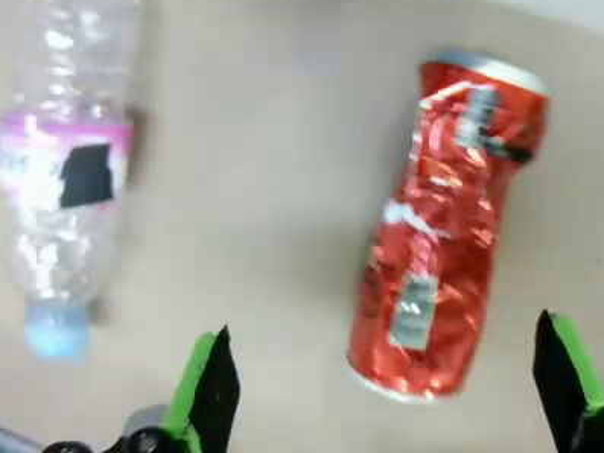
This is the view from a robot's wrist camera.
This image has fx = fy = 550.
depth at the surface at (324, 139) (meters) ... 0.24
farther from lens, the surface at (311, 151) or the red can at (449, 221) ... surface at (311, 151)
the surface at (110, 418) range from camera (meters) ... 0.29
